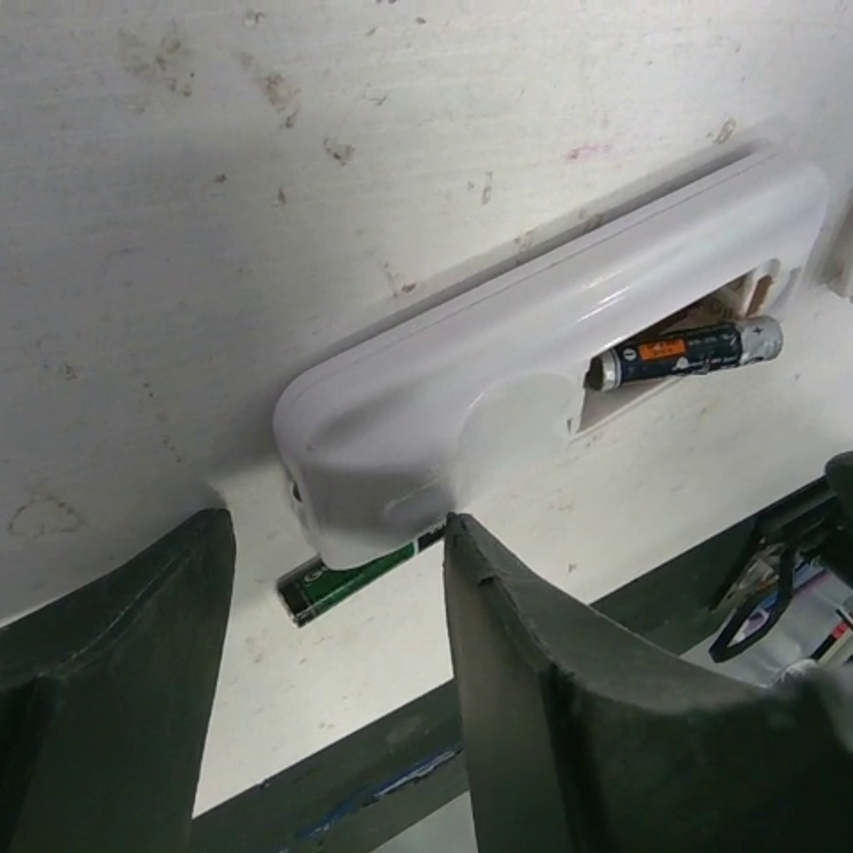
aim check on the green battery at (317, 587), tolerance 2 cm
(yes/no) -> No
